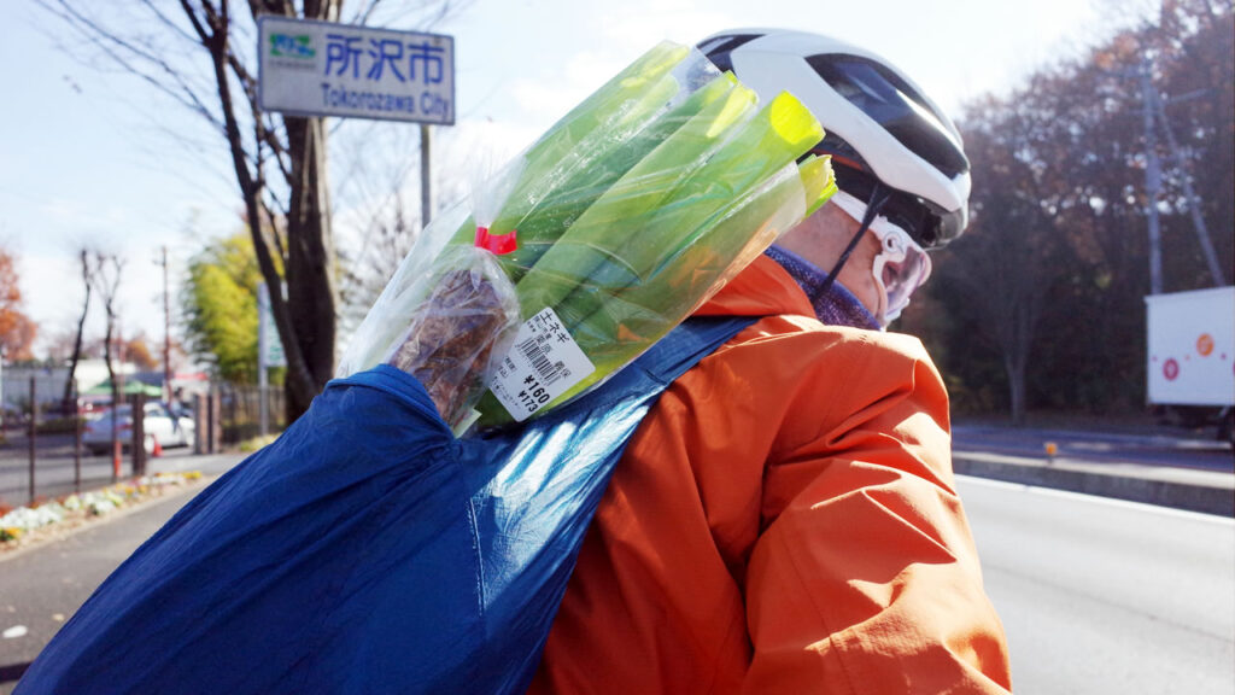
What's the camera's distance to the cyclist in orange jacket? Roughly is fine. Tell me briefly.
Depth: 1011 mm.
